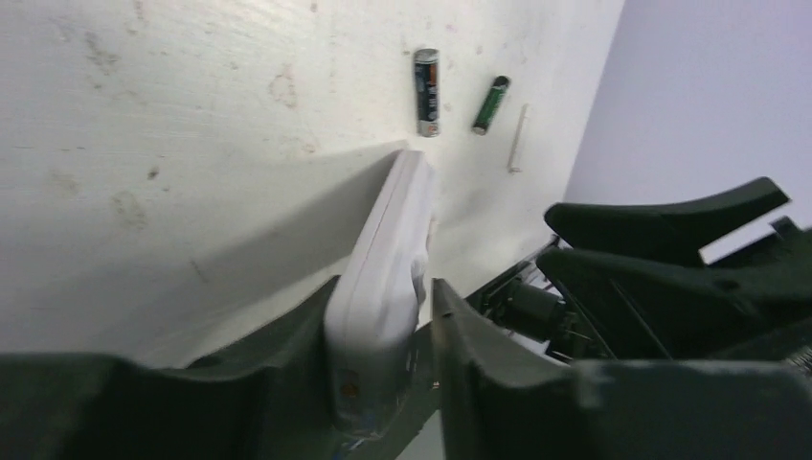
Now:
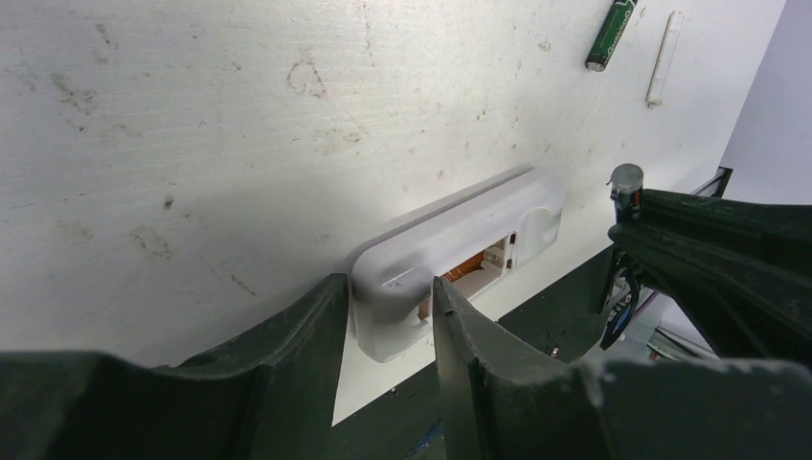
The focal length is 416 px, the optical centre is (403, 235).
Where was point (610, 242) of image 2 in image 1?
[480, 284]
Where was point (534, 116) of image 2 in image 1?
[436, 161]
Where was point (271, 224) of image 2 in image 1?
[233, 213]
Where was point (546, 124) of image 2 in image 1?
[443, 170]
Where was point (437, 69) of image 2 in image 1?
[375, 106]
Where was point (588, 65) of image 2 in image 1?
[474, 129]
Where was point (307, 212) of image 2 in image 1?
[264, 208]
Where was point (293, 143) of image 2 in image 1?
[264, 142]
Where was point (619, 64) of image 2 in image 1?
[493, 134]
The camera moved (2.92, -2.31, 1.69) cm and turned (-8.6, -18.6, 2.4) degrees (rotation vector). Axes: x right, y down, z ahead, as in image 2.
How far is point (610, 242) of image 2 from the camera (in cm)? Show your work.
Same point in image 1: (480, 284)
Lens distortion: small
Corrected for the turn = (480, 284) rotated by (8.6, 18.6, -2.4) degrees = (635, 216)
Disparity in y = 216 - 242 = -26 px
Pixels from centre = 216 - 235 = -19 px
Depth = (focal length * move down - pixels from centre * move ahead) / disparity = (416 * (-2.31) - (-19) * 1.69) / (-26) = (-960.96 - (-32.11)) / (-26) = -928.85 / (-26) = 35.7 cm
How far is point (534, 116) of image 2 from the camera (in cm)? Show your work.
Same point in image 1: (436, 161)
Lens distortion: small
Corrected for the turn = (436, 161) rotated by (8.6, 18.6, -2.4) degrees = (580, 80)
Disparity in x = 580 - 534 = 46 px
Pixels from centre = 580 - 403 = 177 px
Depth = (focal length * move right - pixels from centre * move ahead) / disparity = (416 * 2.92 - 177 * 1.69) / 46 = (1214.72 - 299.13) / 46 = 915.59 / 46 = 19.9 cm
